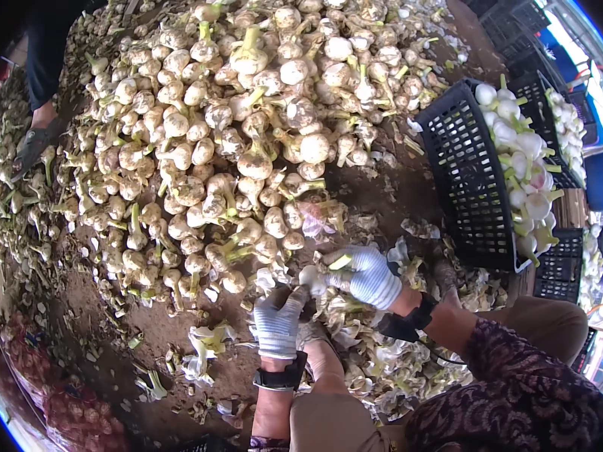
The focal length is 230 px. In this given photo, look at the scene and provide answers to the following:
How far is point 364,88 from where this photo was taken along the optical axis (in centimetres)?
41.5

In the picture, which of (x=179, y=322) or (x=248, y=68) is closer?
(x=248, y=68)

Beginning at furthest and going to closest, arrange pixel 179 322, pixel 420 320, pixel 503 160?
1. pixel 179 322
2. pixel 503 160
3. pixel 420 320

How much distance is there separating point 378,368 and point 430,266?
0.288m

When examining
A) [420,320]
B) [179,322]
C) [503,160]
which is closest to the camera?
[420,320]

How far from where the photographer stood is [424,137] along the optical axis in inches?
21.51

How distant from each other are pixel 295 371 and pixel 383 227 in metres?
0.373

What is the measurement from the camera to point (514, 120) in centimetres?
28.6

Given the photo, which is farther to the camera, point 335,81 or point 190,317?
point 190,317

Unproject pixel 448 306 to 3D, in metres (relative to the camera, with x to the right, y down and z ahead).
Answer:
(0.214, 0.116, 0.274)

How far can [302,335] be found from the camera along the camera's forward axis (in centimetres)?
45.9

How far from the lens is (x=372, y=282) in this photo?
30.1 cm

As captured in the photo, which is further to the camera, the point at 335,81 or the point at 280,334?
the point at 335,81

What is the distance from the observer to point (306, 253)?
507 millimetres

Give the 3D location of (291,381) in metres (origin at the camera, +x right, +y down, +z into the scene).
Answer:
(-0.016, 0.225, 0.282)

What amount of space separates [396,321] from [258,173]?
0.336 metres

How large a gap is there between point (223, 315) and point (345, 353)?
0.293 metres

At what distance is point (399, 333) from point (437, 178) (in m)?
0.431

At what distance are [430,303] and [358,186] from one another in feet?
1.053

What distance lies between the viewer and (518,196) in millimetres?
335

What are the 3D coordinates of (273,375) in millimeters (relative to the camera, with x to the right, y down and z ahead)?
(-40, 205, 270)

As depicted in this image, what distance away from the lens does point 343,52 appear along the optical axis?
14.83 inches

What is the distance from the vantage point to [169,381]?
1.421 ft
